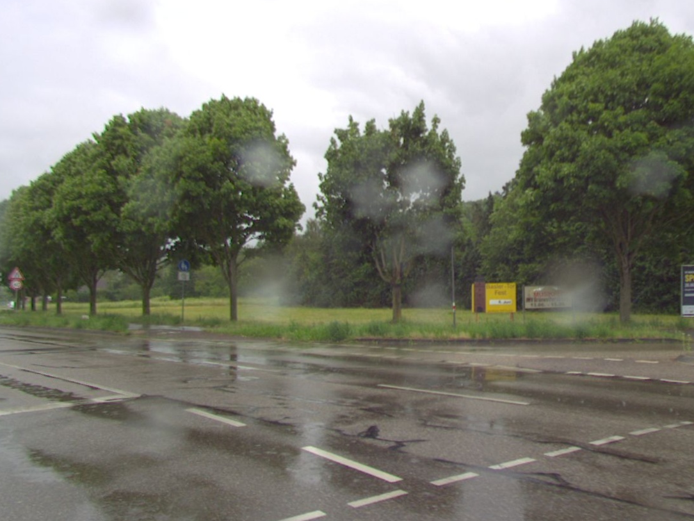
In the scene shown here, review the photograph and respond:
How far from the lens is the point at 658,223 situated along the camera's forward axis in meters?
25.9

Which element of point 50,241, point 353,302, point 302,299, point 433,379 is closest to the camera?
point 433,379

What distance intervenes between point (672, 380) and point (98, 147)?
3508cm

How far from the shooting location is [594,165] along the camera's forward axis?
2160 centimetres

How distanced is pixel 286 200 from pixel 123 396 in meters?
22.9

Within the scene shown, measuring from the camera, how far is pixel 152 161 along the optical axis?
32.8 meters

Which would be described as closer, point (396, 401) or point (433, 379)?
point (433, 379)

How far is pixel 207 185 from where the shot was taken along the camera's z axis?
30253 millimetres

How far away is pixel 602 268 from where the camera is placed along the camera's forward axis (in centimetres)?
4638

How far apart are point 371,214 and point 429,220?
2405 millimetres

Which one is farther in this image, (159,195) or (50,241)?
(50,241)

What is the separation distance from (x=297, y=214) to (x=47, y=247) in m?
22.6

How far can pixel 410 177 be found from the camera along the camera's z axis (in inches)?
1069

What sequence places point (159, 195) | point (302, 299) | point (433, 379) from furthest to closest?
point (302, 299)
point (159, 195)
point (433, 379)

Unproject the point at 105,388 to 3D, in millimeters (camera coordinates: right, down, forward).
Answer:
(-3882, 2034, 10934)

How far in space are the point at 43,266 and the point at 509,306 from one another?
4078cm

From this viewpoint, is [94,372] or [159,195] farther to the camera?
[159,195]

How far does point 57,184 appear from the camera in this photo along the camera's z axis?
46.1 m

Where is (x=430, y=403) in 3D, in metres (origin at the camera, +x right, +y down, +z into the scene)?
(3.50, 5.81, 26.25)

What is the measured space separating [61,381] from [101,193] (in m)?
26.0

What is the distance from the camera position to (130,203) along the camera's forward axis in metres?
37.0

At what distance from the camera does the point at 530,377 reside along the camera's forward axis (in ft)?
37.5

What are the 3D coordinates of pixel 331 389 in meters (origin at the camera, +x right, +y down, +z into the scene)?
(-0.22, 2.00, 10.24)
